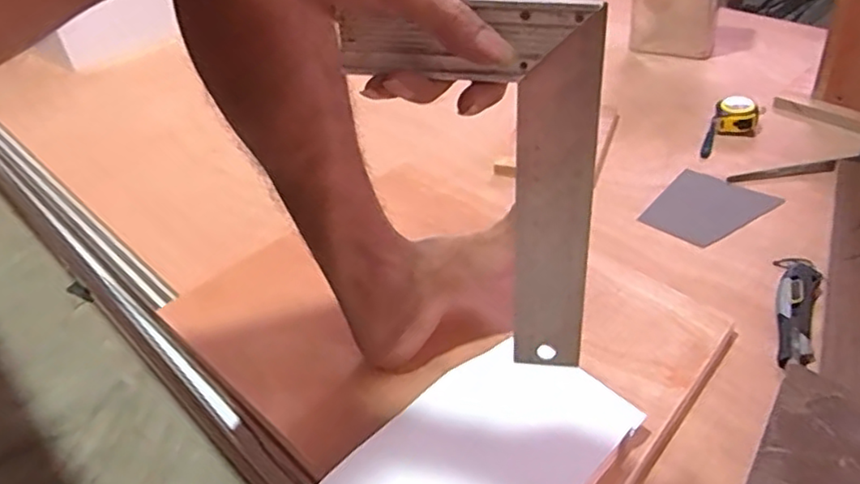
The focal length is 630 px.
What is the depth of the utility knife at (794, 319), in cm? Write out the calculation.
Edges: (797, 258), (802, 365)
Actual size across the view: about 11.3 cm
Size in the image = sqrt((802 - 797)^2 + (365 - 258)^2) = 107 px
Distance from the camera = focal length * actual size / size in the image = 630 * 11.3 / 107 = 66.5 cm
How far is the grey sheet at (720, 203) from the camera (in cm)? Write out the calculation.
Edges: (637, 220), (784, 200)
Actual size across the view: about 19.1 cm
Size in the image = sqrt((784 - 637)^2 + (220 - 200)^2) = 148 px
Distance from the camera = focal length * actual size / size in the image = 630 * 19.1 / 148 = 81.3 cm
